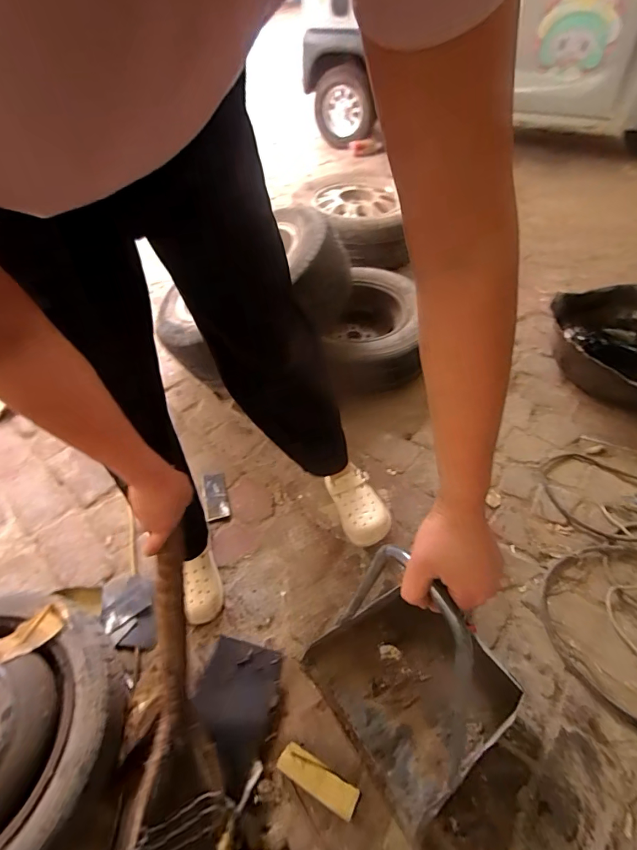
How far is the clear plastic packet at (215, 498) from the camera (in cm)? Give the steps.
Endpoints: (212, 474), (220, 522)
True size: about 12.1 cm
Size in pixels = sqrt((220 - 212)^2 + (522 - 474)^2) = 49 px
Focal length: about 430 px
Depth = focal length * true size / size in pixels = 430 * 12.1 / 49 = 106.2 cm
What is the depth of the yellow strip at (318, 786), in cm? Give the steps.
Endpoints: (281, 752), (355, 808)
True size: about 15.1 cm
Size in pixels = sqrt((355 - 281)^2 + (808 - 752)^2) = 93 px
Depth = focal length * true size / size in pixels = 430 * 15.1 / 93 = 69.8 cm
